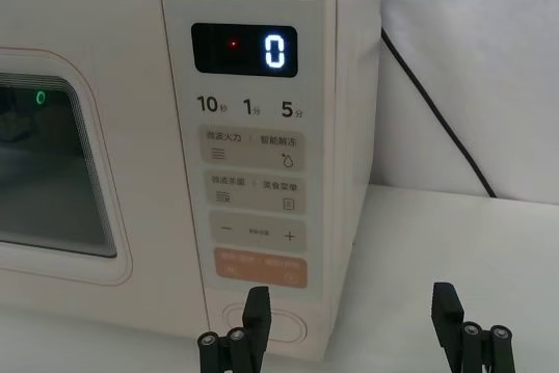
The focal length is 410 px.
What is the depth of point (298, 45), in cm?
19.0
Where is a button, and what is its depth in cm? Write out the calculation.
Position in the image: (243, 265)
Opposite edges: (215, 262), (306, 274)
Size in the image = √((306 − 215)² + (274 − 262)²) = 92 px
True size ≈ 5.9 cm
Depth = focal length × true size ÷ size in the image = 410 × 5.9 ÷ 92 = 26.3 cm
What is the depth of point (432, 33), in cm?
44.5
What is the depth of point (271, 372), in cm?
29.0
